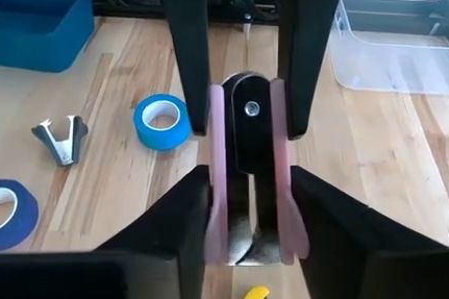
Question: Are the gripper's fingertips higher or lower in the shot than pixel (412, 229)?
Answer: higher

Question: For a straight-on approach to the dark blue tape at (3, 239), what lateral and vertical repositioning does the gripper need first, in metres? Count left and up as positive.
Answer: 0.202, -0.146

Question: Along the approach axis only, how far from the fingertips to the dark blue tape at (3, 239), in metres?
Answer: 0.143

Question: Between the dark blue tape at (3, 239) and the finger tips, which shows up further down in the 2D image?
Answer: the dark blue tape at (3, 239)

